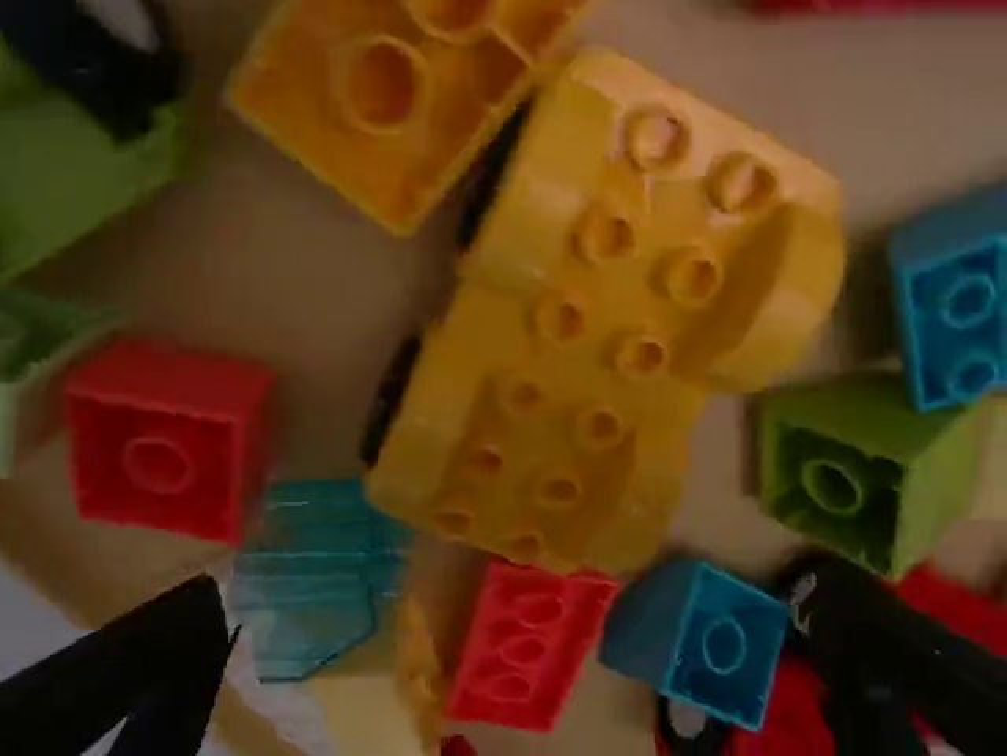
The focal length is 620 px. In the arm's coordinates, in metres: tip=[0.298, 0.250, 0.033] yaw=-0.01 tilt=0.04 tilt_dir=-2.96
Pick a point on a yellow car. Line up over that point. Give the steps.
Yellow car: pixel (581, 347)
Going straight down, the gripper lands at: (525, 497)
Offset right in the picture ≈ 0.010 m
Offset up in the picture ≈ 0.031 m
Picture right, in the arm's axes = (cos(yaw), sin(yaw)) = (cos(-0.01), sin(-0.01)) = (1.000, -0.010)
Picture up, in the arm's axes = (-sin(yaw), cos(yaw)) = (0.010, 1.000)
Move = offset right × picture right + offset up × picture up = 0.010 × (1.000, -0.010) + 0.031 × (0.010, 1.000) = (0.010, 0.031) m
Goal = tip + move = (0.298, 0.250) + (0.010, 0.031) = (0.308, 0.281) m
Length of the move = √(0.010² + 0.031²) = 0.033 m
Lined up to begin with (within 0.02 m)? 0.033 ≥ 0.02, so no
